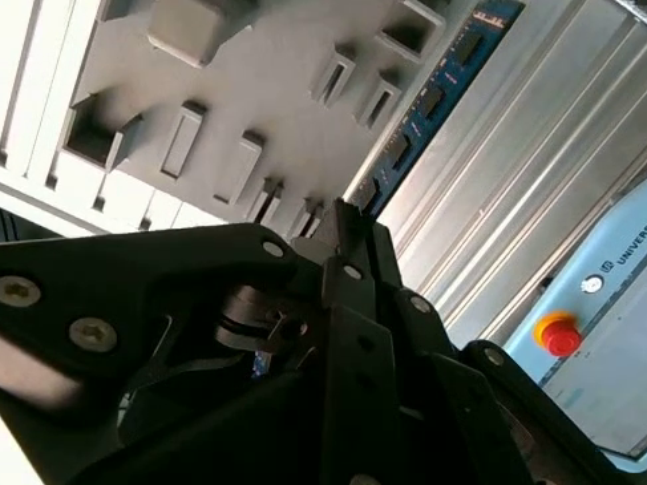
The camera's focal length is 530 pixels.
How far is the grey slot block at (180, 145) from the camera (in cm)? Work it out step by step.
Real size ~ 5.8 cm
Opposite edges: (170, 176), (194, 104)
Size in the image = sqrt((194 - 170)**2 + (176 - 104)**2) = 76 px
Depth = focal length * real size / size in the image = 530 * 5.8 / 76 = 40.4 cm
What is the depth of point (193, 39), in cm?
23.1
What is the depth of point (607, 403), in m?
0.493
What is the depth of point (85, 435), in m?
0.073
